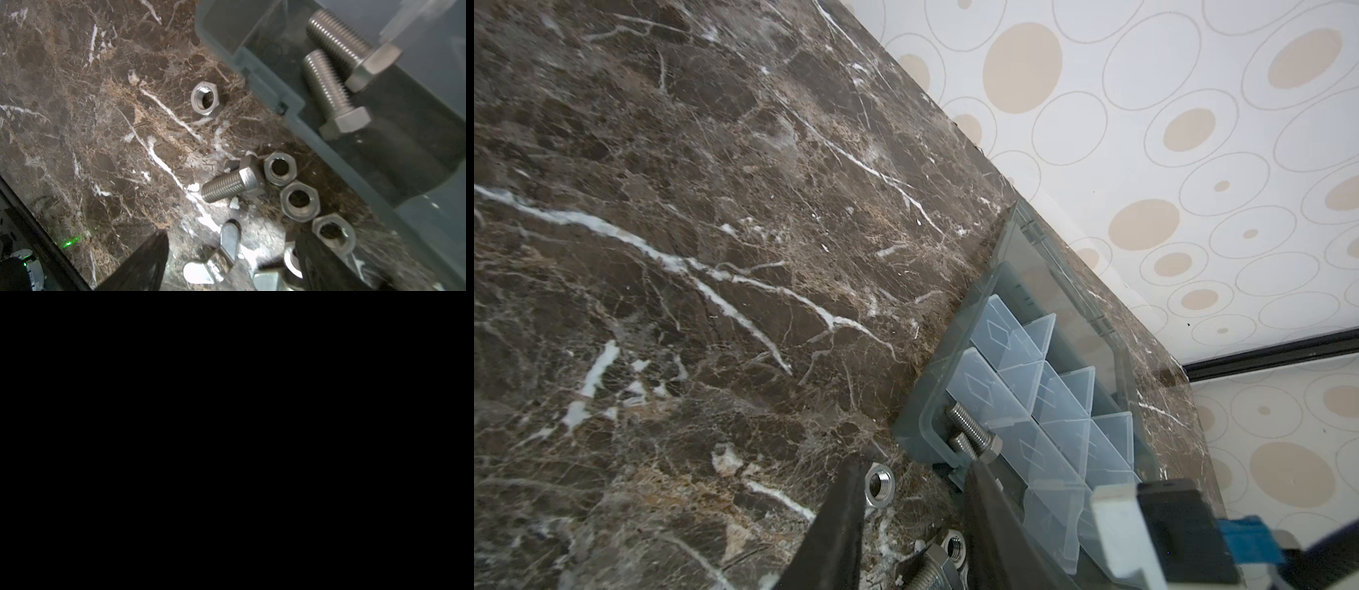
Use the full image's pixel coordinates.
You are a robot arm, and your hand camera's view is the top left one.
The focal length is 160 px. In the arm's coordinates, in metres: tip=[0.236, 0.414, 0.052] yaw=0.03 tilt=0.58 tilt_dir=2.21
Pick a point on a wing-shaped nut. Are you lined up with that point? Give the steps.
Wing-shaped nut: pixel (216, 254)
Going straight down, the gripper lands at: (248, 211)
Gap right in the picture ~ -0.021 m
Gap up in the picture ~ -0.029 m
Picture right, in the arm's axes = (cos(yaw), sin(yaw)) = (cos(0.03), sin(0.03)) = (1.000, 0.030)
Picture up, in the arm's axes = (-sin(yaw), cos(yaw)) = (-0.030, 1.000)
Move = gap right * picture right + gap up * picture up = -0.021 * (1.000, 0.030) + (-0.029) * (-0.030, 1.000) = (-0.020, -0.030) m
Target = tip + move = (0.236, 0.414) + (-0.020, -0.030) = (0.216, 0.384) m
Distance to move = sqrt((-0.020)**2 + (-0.030)**2) = 0.036 m
Lined up (within 0.02 m)? 0.036 >= 0.02, so no
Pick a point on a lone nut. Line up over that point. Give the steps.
Lone nut: pixel (205, 98)
Going straight down, the gripper lands at: (248, 211)
Gap right in the picture ~ -0.036 m
Gap up in the picture ~ 0.086 m
Picture right, in the arm's axes = (cos(yaw), sin(yaw)) = (cos(0.03), sin(0.03)) = (1.000, 0.030)
Picture up, in the arm's axes = (-sin(yaw), cos(yaw)) = (-0.030, 1.000)
Move = gap right * picture right + gap up * picture up = -0.036 * (1.000, 0.030) + 0.086 * (-0.030, 1.000) = (-0.039, 0.085) m
Target = tip + move = (0.236, 0.414) + (-0.039, 0.085) = (0.197, 0.499) m
Distance to move = sqrt((-0.039)**2 + 0.085**2) = 0.094 m
Lined up before the move (within 0.02 m)? 0.094 >= 0.02, so no
